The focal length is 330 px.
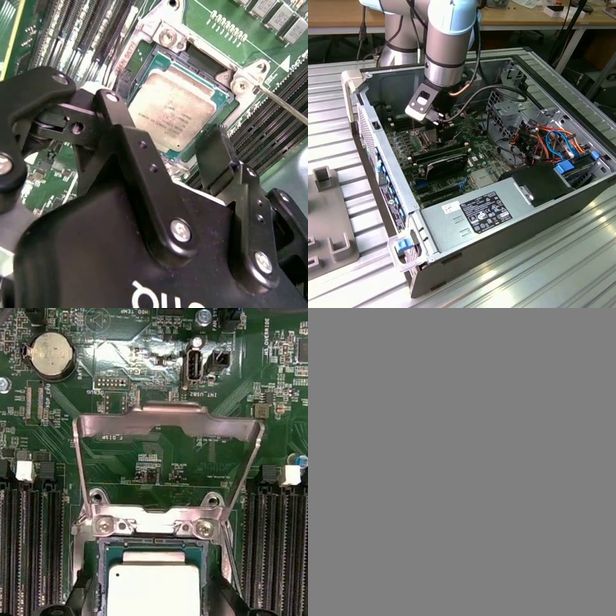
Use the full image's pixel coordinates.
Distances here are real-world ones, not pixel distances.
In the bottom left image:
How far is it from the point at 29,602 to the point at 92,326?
0.452 feet

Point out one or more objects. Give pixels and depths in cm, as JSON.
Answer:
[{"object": "green motherboard", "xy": [144, 367], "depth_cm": 16.0}, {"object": "cpu", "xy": [154, 611], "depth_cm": 15.0}]

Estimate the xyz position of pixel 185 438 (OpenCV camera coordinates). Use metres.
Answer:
(0.015, -0.011, 0.161)

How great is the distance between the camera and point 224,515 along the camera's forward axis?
0.525ft

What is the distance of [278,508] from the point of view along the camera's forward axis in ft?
0.52

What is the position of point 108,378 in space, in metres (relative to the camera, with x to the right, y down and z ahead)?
(-0.022, -0.040, 0.159)

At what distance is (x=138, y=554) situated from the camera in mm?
152

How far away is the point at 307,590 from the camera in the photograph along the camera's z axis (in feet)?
0.52

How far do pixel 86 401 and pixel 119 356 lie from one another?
0.088ft

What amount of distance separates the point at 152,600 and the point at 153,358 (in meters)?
0.12

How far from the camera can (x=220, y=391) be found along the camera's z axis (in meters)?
0.16

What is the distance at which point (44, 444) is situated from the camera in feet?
0.51

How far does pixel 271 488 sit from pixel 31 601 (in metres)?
0.13

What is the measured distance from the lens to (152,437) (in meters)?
0.16

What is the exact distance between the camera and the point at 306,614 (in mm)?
158
